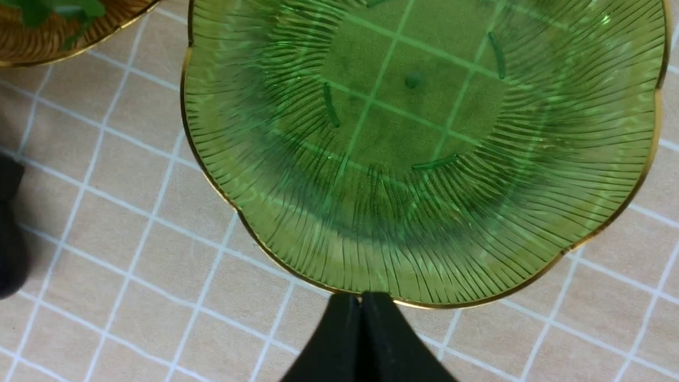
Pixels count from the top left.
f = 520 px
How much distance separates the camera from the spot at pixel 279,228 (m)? 0.290 m
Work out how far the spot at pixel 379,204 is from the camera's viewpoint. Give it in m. 0.313 m
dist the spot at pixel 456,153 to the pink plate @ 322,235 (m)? can't see any pink plate
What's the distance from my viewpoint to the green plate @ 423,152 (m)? 0.311 m
